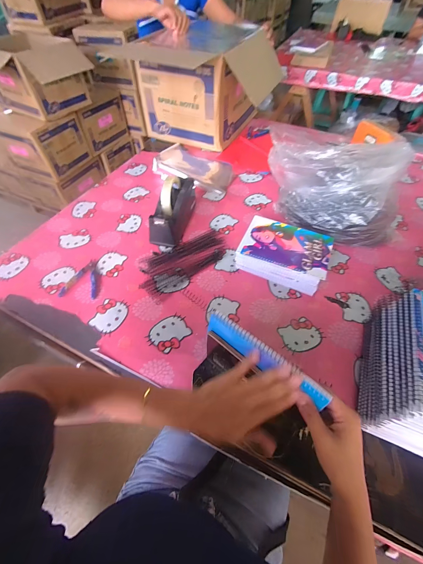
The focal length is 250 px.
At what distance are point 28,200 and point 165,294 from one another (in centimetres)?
226.4

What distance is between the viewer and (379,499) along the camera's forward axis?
388 mm

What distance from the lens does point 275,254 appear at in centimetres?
60.0

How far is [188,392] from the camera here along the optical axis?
14.78 inches

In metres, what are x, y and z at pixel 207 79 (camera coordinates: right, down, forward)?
(-0.014, -0.662, 0.826)

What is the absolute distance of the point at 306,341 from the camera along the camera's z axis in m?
0.53

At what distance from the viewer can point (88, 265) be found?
2.126 ft

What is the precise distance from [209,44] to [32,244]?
1.24m

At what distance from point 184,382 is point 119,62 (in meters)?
2.21

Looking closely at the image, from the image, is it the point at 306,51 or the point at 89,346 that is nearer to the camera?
the point at 89,346

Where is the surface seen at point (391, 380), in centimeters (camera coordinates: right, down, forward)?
(26.7, 14.7, 37.7)

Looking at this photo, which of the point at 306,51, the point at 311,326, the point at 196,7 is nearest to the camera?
the point at 311,326

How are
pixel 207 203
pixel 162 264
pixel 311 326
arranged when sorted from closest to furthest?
pixel 311 326
pixel 162 264
pixel 207 203

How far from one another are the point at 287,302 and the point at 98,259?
492 mm

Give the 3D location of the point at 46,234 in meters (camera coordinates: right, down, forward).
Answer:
(-0.475, -0.138, 0.728)

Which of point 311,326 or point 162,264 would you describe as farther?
point 162,264

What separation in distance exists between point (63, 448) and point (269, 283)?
1.30 metres

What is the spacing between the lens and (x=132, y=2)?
976mm

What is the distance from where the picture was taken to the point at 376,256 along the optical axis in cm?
67.9

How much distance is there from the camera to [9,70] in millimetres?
1366

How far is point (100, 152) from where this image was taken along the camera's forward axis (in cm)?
195.5

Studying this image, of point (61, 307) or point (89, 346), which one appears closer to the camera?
point (89, 346)

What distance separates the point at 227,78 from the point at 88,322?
0.88 m
